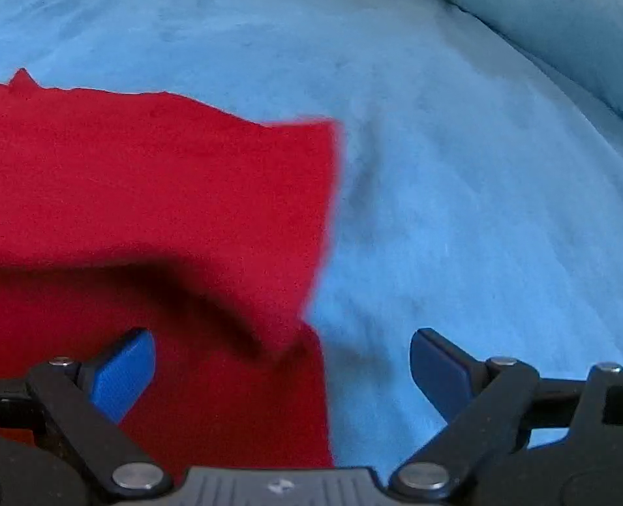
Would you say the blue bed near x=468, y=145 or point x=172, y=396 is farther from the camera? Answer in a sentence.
Checking the blue bed near x=468, y=145 against point x=172, y=396, the farther from the camera turns out to be the blue bed near x=468, y=145.

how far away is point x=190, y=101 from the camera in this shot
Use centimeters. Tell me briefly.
Point x=190, y=101 has a depth from the camera of 26.8 centimeters.

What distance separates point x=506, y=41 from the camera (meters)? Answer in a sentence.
In this image, the depth of point x=506, y=41 is roughly 0.507 meters.

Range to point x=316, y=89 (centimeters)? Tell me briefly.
The camera sees point x=316, y=89 at a depth of 32.6 centimeters.

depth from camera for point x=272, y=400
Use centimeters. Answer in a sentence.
Seen from the camera, point x=272, y=400 lies at a depth of 12.9 centimeters.

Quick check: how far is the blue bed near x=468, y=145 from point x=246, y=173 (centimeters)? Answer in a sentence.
The distance of the blue bed near x=468, y=145 from point x=246, y=173 is about 15.7 centimeters.

